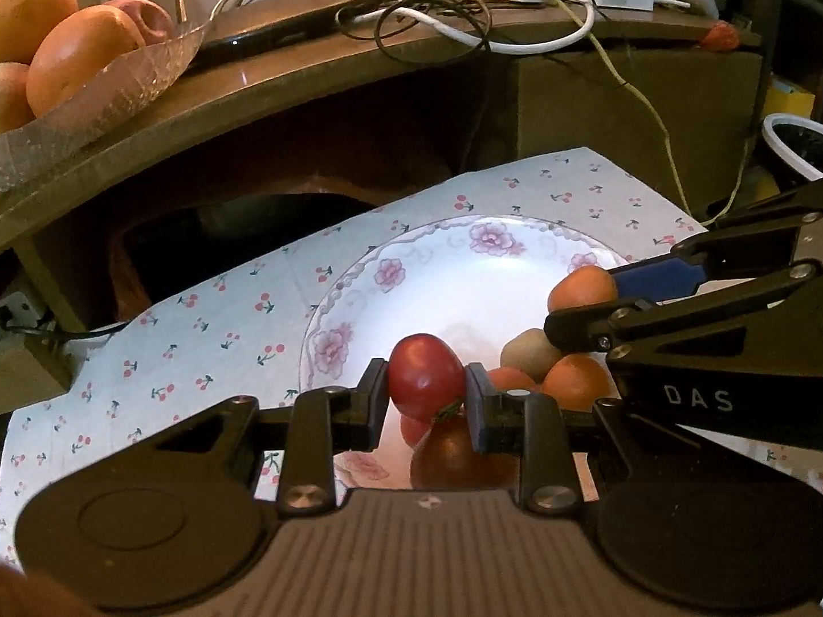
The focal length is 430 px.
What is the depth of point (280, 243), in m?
0.353
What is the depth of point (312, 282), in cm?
27.4
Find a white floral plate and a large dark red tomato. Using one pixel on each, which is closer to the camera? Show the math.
White floral plate: pixel (471, 281), depth ≈ 24.6 cm
Large dark red tomato: pixel (426, 379), depth ≈ 13.8 cm
Compare the depths: 13.8 < 24.6
Closer: large dark red tomato
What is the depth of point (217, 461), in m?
0.065
